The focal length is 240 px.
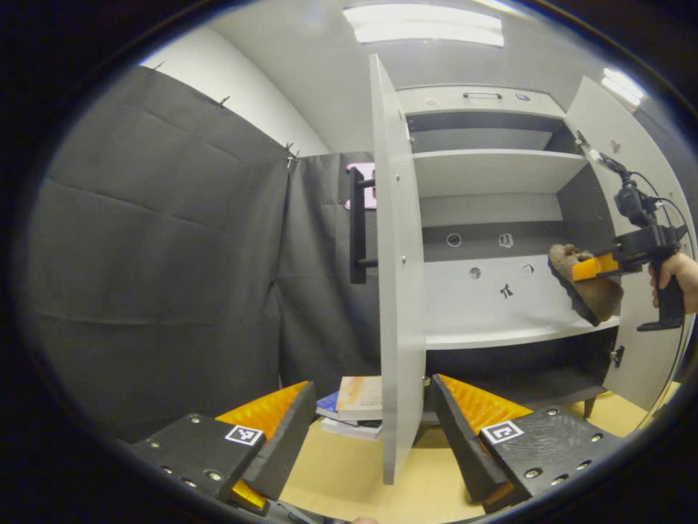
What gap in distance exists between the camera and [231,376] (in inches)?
28.81

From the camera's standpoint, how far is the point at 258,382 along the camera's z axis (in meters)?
0.807

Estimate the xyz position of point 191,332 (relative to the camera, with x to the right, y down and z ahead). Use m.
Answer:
(-0.566, 0.277, 0.656)

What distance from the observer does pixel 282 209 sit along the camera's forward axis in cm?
106.4

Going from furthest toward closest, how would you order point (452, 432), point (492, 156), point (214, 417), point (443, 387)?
point (214, 417) > point (492, 156) > point (443, 387) > point (452, 432)

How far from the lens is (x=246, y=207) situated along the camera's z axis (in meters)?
1.016

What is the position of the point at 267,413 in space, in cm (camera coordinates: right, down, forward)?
(-5.0, 9.9, 10.2)

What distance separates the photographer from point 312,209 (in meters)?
1.007

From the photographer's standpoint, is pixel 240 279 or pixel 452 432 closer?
pixel 452 432

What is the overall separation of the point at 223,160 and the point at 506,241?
1.221 meters

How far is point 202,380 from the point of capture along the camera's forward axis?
62.3 centimetres

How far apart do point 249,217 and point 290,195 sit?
0.227 meters

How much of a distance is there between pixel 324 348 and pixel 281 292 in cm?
32.6

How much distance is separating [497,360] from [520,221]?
0.484 meters

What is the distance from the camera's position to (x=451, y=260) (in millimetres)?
650

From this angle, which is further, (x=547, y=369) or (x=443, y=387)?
(x=547, y=369)

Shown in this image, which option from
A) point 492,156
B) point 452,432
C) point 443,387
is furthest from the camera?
point 492,156

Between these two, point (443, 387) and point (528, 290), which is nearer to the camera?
point (443, 387)

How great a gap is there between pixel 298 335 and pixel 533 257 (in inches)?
36.79

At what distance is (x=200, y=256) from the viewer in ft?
2.488

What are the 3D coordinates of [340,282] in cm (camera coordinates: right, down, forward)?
(-3.3, 8.9, 90.8)

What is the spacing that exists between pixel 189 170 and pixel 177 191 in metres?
0.124

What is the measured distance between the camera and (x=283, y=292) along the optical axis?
97.0 centimetres
